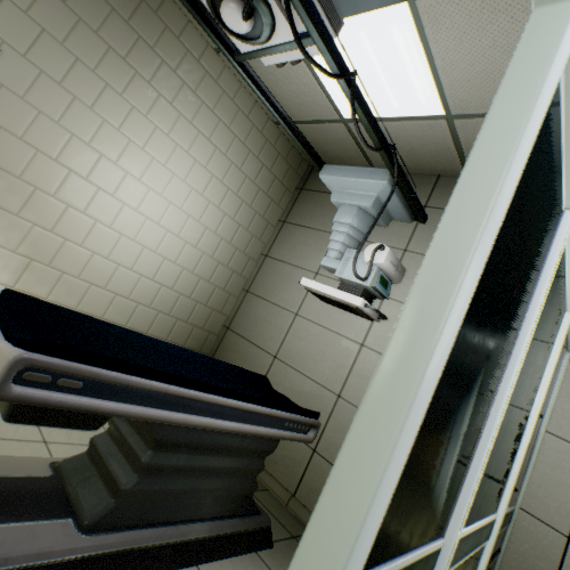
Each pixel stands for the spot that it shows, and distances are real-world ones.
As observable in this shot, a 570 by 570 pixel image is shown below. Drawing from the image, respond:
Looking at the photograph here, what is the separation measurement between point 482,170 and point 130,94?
10.4 feet

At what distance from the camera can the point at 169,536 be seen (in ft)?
6.19

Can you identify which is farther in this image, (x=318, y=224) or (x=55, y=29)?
(x=318, y=224)

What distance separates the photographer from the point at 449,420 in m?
0.80

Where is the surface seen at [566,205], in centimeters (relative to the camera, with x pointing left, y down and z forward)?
(-87, -25, 112)

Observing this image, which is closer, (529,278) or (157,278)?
(529,278)

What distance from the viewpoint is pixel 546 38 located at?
0.61 meters

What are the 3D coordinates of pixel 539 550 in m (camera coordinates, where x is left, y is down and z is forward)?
(-1.47, 1.52, 2.28)

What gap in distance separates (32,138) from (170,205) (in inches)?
47.7

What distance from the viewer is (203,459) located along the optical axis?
2.04 metres

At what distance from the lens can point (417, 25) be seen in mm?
2162

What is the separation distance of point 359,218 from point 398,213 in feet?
1.18

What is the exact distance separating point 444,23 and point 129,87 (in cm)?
240

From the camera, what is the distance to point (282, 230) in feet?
14.6

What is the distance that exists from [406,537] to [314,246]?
11.3 feet

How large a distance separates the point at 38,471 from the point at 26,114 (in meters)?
2.31

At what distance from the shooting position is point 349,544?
505 millimetres

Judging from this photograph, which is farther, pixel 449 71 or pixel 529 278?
pixel 449 71

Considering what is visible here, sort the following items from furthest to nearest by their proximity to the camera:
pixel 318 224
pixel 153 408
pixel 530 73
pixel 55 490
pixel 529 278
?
pixel 318 224 > pixel 55 490 > pixel 153 408 > pixel 529 278 > pixel 530 73

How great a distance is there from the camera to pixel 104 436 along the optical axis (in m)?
2.00

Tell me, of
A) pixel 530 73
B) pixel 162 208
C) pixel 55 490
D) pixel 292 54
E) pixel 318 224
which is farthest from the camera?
pixel 318 224

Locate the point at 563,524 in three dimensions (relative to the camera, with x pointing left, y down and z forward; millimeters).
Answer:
(-1605, 1369, 2254)

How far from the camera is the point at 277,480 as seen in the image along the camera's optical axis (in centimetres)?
331
